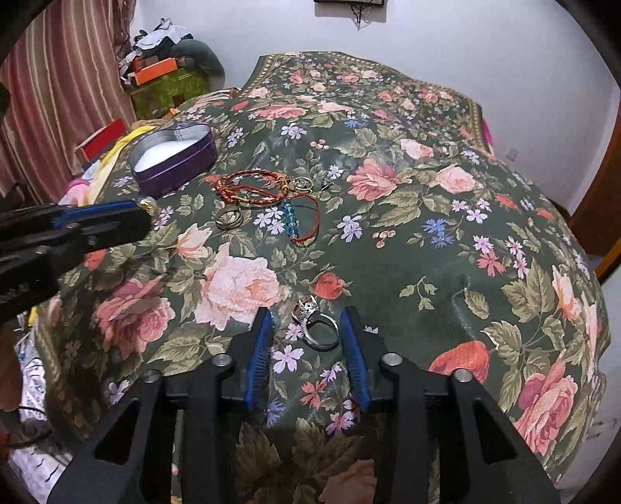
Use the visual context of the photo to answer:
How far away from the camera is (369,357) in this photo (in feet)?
0.26

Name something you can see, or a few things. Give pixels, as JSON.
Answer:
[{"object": "silver ring", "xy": [318, 328]}, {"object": "curtain", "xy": [65, 78]}]

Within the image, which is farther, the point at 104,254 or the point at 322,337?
the point at 104,254

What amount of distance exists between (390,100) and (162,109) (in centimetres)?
147.1

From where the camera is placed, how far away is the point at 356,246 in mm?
143

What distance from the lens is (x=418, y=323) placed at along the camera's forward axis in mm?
91

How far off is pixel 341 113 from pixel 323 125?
0.159 feet

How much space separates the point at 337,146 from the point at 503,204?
0.524 feet

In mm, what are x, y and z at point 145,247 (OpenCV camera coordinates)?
(-121, -7, 156)

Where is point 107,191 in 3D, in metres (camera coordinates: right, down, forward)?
(-0.226, -0.075, 0.202)

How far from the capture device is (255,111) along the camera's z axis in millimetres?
261

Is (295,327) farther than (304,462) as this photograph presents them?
Yes

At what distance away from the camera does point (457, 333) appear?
0.08 m

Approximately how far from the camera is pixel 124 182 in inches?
8.49

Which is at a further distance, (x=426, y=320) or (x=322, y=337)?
(x=322, y=337)

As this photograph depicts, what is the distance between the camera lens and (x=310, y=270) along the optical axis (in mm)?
145

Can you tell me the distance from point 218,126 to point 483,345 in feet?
1.13

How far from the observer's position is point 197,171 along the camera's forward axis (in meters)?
0.22
